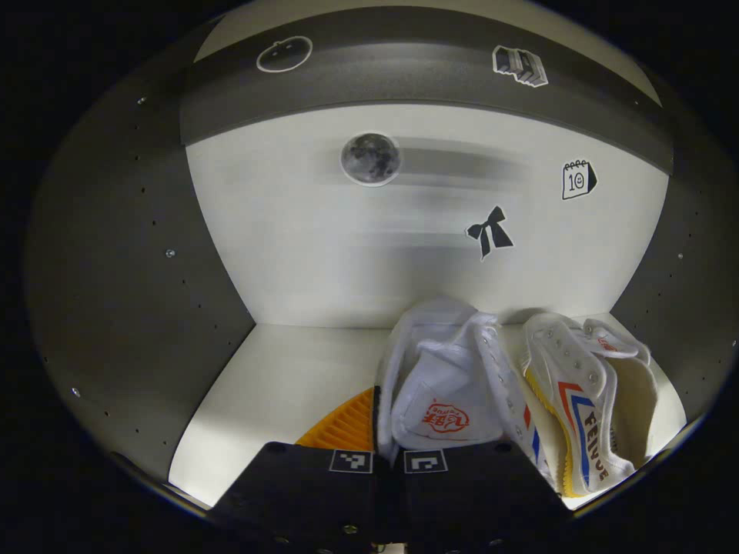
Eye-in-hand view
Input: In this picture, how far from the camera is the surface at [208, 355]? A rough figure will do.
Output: 189 mm
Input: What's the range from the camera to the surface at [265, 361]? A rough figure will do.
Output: 222 mm
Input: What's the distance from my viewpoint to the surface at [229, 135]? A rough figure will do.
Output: 129 mm
